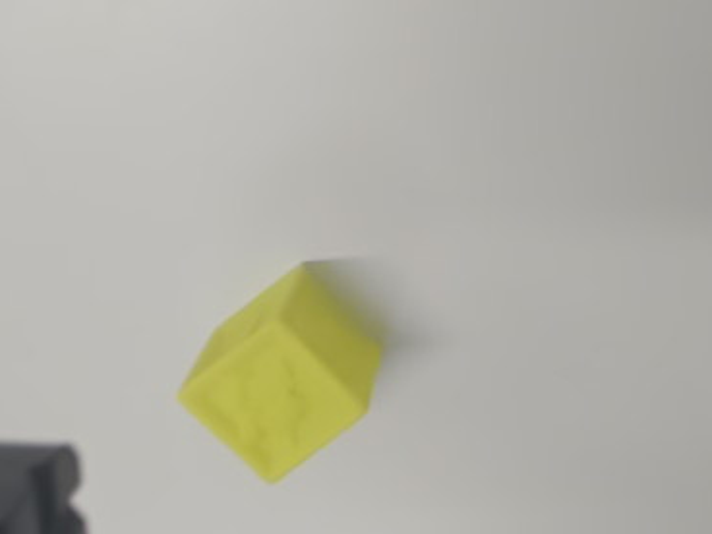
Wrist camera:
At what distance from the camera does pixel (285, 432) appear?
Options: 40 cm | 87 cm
40 cm
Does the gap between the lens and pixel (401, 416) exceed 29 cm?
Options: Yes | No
Yes
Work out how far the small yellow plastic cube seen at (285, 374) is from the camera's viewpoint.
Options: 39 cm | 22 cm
39 cm
